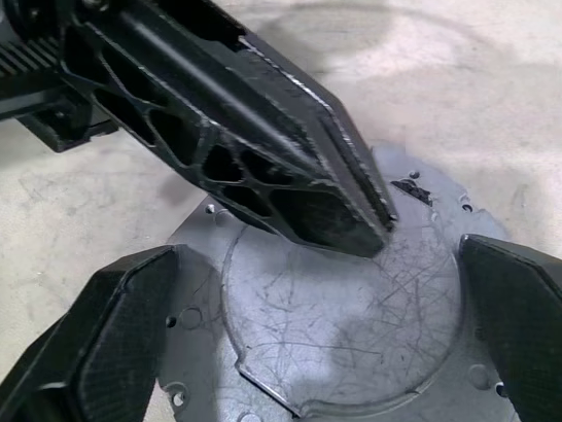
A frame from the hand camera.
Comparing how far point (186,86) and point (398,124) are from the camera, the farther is point (398,124).
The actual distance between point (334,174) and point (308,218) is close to 1.7 centimeters.
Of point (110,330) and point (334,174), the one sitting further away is point (334,174).
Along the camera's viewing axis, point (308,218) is 9.8 centimeters out.
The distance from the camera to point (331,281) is 9.7 centimeters.
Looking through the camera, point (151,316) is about 8.3 centimeters away.
